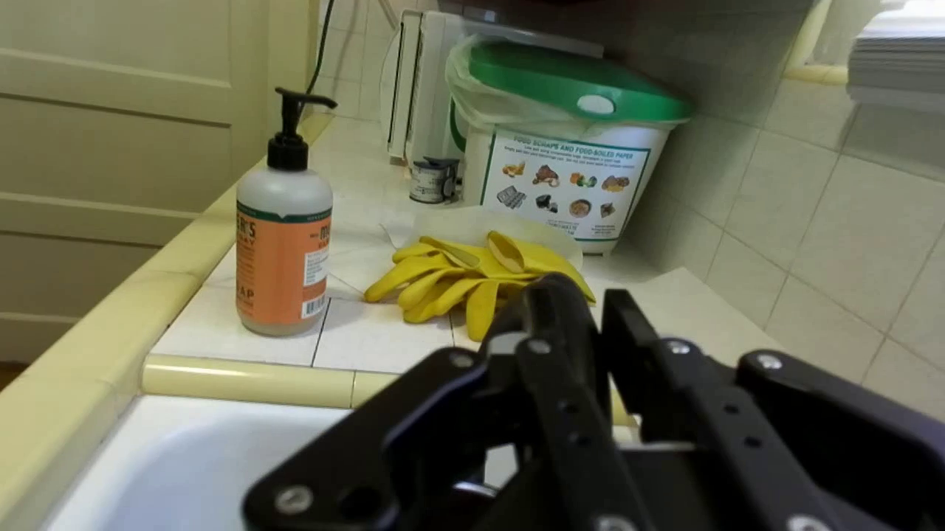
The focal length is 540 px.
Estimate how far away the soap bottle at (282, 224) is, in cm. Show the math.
True span ≈ 17.6 cm
Opposite edges: (278, 335), (289, 91)
Span in pixels = sqrt((289 - 278)^2 + (335 - 91)^2) = 244 px
Distance from the camera = focal length * true span / span in pixels = 540 * 17.6 / 244 = 39.0 cm
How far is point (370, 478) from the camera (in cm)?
8.7
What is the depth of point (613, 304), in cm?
15.6
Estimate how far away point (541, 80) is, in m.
0.572
